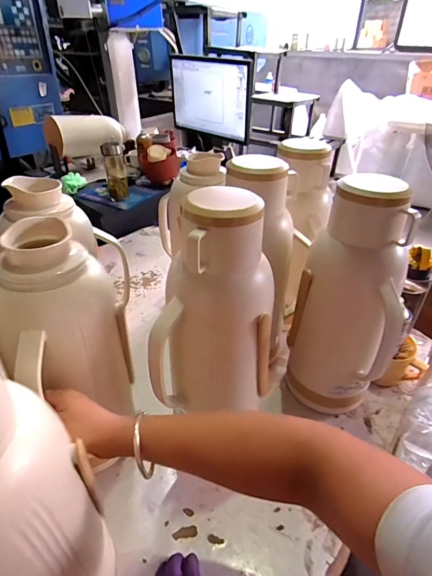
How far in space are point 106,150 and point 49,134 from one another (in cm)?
35.7

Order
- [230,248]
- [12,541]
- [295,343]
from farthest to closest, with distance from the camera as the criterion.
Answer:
[295,343]
[230,248]
[12,541]

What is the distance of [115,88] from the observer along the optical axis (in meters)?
1.649

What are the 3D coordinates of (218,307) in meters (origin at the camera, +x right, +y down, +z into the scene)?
(0.003, 0.024, 0.447)

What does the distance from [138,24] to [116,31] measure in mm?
92

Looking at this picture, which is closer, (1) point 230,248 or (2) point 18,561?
(2) point 18,561

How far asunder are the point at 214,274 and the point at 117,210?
0.961m

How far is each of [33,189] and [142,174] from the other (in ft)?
3.493

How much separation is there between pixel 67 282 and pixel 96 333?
73mm

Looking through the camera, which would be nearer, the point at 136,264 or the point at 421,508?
the point at 421,508

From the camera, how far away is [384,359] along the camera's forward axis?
53.1 cm

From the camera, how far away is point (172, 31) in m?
1.581

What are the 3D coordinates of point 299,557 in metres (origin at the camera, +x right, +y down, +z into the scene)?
(0.114, 0.367, 0.478)

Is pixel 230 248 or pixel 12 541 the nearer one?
pixel 12 541

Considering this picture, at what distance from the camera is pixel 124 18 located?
1.378 metres

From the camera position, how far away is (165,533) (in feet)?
1.653

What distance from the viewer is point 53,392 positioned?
0.407 metres

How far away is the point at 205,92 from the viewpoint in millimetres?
1445

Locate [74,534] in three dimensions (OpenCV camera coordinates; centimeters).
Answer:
(-11.8, 20.6, 29.7)

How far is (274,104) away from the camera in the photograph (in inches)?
101.67

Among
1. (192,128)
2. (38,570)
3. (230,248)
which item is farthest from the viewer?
(192,128)

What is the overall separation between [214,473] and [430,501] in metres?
0.190

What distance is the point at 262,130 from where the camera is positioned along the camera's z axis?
8.823 feet
